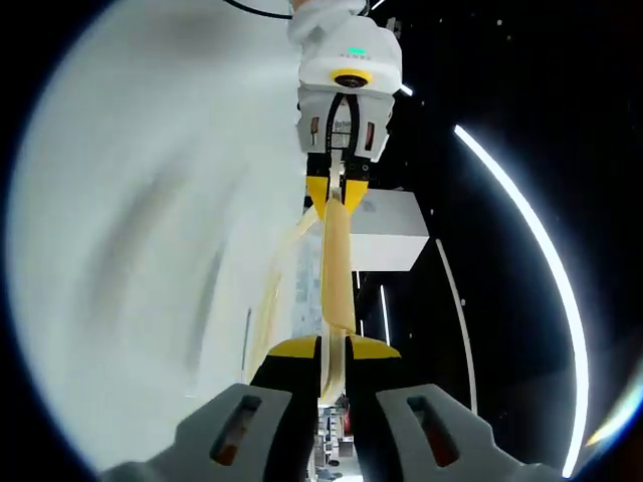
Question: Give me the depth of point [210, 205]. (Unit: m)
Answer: 0.227

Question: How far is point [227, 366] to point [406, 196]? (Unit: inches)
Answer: 146.4

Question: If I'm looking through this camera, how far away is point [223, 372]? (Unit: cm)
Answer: 22.8

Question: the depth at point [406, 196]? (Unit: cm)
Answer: 351.1

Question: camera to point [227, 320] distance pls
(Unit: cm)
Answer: 26.8

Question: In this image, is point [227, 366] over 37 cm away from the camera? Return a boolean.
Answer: False

